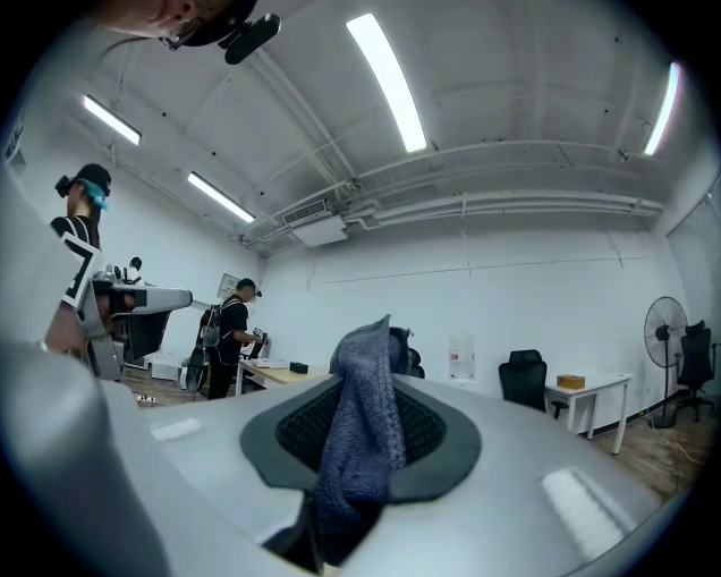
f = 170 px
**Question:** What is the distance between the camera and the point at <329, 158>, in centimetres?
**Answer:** The depth is 207.4 centimetres.

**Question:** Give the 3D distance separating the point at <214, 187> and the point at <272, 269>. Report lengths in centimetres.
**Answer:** ~235.5 centimetres

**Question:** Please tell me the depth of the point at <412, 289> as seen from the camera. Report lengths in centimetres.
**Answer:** Roughly 223.3 centimetres from the viewpoint.

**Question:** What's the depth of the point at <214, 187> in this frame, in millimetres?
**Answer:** 1763 millimetres from the camera.

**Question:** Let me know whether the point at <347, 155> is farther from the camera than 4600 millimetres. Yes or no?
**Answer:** No.

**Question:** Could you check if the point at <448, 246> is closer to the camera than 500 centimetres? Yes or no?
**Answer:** Yes.

